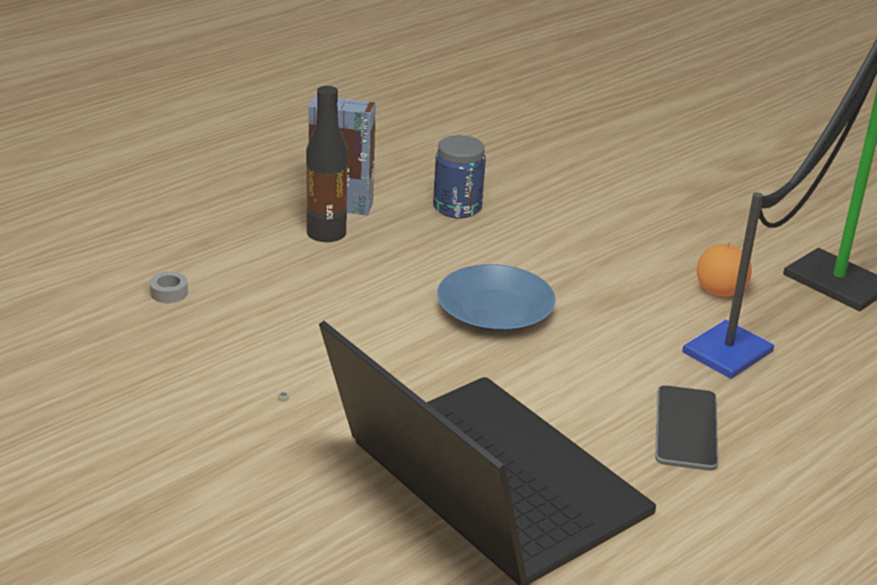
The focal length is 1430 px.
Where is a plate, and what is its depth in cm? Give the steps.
Pixel: (496, 296)
Endpoints: (438, 297), (554, 297)
Size in pixels = 554 − 438 = 116 px
Real size ≈ 16.1 cm
Depth = focal length × real size / size in pixels = 1430 × 16.1 / 116 = 198.5 cm
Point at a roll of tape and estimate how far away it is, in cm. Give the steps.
Pixel: (172, 281)
Endpoints: (150, 287), (187, 287)
Size in pixels = 187 − 150 = 37 px
Real size ≈ 5.1 cm
Depth = focal length × real size / size in pixels = 1430 × 5.1 / 37 = 197.1 cm
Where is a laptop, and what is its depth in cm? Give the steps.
Pixel: (474, 483)
Endpoints: (325, 347), (592, 548)
Size in pixels = √((592 − 325)² + (548 − 347)²) = 334 px
Real size ≈ 37.1 cm
Depth = focal length × real size / size in pixels = 1430 × 37.1 / 334 = 158.8 cm
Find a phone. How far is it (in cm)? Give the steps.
Pixel: (686, 428)
Endpoints: (656, 426), (717, 428)
Size in pixels = √((717 − 656)² + (428 − 426)²) = 61 px
Real size ≈ 7.6 cm
Depth = focal length × real size / size in pixels = 1430 × 7.6 / 61 = 178.2 cm
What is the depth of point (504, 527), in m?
1.47
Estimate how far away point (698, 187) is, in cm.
230.5
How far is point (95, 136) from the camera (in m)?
2.35
